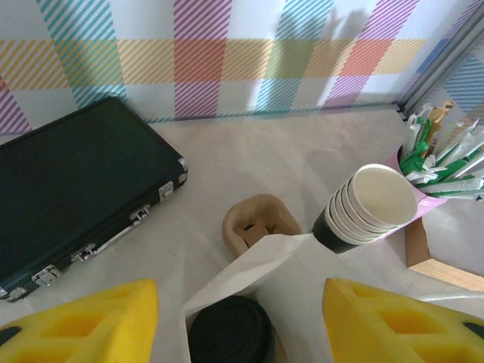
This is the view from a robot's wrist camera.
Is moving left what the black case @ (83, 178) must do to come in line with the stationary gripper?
Nope.
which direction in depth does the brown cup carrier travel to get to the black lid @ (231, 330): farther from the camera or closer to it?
Closer.
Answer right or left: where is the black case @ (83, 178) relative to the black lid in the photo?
Left.
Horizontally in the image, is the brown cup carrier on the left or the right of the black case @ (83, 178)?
Right.
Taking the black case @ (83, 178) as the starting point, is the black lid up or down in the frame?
Down.
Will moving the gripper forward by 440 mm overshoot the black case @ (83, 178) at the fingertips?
Yep.
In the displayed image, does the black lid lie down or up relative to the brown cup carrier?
Down.
